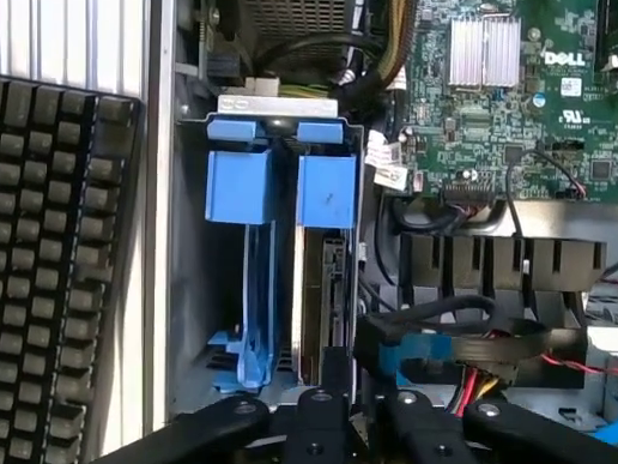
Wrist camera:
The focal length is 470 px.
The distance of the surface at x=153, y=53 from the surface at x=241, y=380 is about 5 inches.
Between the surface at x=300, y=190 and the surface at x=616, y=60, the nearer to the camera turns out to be the surface at x=300, y=190.
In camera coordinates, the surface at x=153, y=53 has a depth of 6 inches.
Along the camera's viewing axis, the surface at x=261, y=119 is 7 inches out.
